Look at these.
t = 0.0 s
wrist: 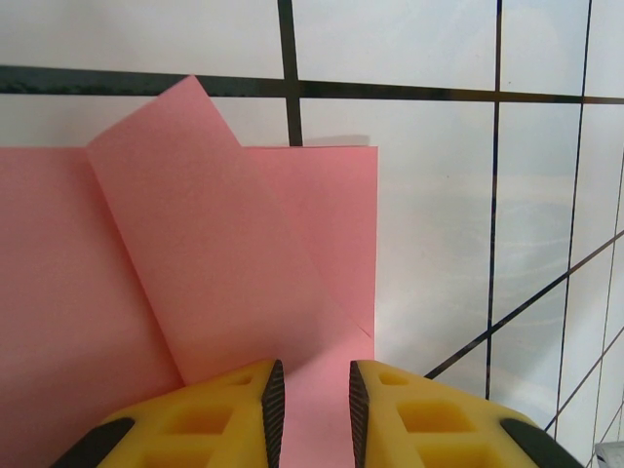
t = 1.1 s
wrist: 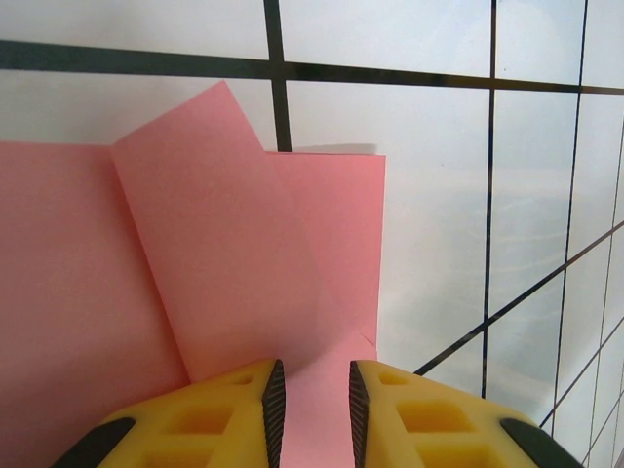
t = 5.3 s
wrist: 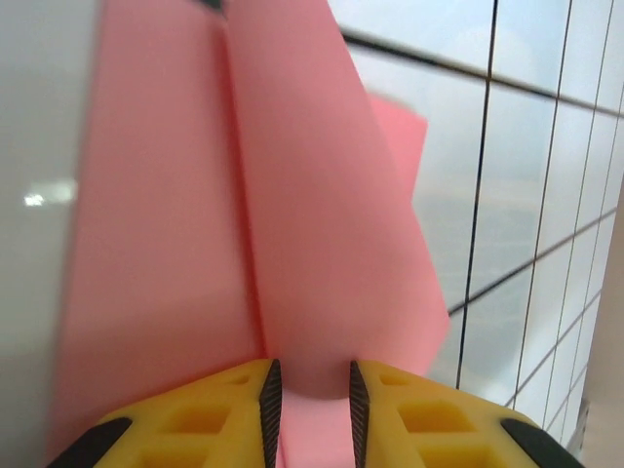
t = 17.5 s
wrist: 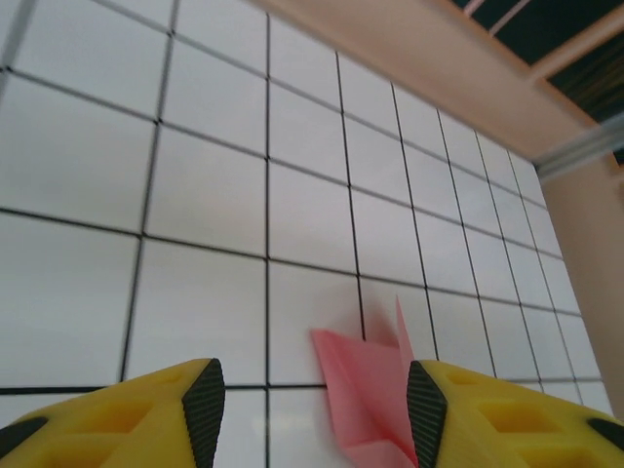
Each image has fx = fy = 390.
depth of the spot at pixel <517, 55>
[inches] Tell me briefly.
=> Roughly 22.1 in.
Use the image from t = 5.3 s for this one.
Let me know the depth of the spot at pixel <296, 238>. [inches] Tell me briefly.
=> Estimated at 3.6 in.
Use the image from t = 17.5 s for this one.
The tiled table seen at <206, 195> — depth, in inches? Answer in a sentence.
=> That's 12.2 in.
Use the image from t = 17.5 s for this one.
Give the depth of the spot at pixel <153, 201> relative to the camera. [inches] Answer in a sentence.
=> The depth is 11.1 in.
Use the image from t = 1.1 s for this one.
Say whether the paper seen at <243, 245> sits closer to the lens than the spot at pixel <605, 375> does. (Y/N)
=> Y
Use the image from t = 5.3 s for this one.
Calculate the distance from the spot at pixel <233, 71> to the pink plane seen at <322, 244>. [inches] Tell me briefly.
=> Somewhere around 1.7 in.
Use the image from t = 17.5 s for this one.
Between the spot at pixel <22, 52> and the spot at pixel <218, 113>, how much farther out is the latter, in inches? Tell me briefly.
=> Close to 3.2 in.
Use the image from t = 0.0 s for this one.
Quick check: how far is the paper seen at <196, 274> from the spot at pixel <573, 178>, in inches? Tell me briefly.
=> Approximately 8.9 in.
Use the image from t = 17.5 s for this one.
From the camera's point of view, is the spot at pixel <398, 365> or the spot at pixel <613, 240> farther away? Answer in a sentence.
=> The more distant is the spot at pixel <613, 240>.
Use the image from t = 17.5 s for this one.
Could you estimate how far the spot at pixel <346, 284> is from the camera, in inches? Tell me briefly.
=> Roughly 14.3 in from the viewpoint.
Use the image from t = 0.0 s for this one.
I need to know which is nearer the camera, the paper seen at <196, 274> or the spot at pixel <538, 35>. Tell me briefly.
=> Closer: the paper seen at <196, 274>
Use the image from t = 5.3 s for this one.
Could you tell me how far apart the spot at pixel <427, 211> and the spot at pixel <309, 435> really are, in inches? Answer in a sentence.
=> I'd say 3.4 in.
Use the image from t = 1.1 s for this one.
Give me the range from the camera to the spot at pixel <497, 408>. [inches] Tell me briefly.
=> Estimated at 2.6 in.
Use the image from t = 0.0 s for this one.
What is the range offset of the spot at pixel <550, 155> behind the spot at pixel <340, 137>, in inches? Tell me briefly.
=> Roughly 3.6 in.
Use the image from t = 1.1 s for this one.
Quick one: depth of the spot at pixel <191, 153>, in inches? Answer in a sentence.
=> I'd estimate 2.9 in.
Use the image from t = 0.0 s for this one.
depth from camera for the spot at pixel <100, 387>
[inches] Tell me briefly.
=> Roughly 2.8 in.
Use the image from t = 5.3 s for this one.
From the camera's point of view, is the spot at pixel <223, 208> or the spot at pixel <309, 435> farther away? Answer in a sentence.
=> My answer is the spot at pixel <309, 435>.
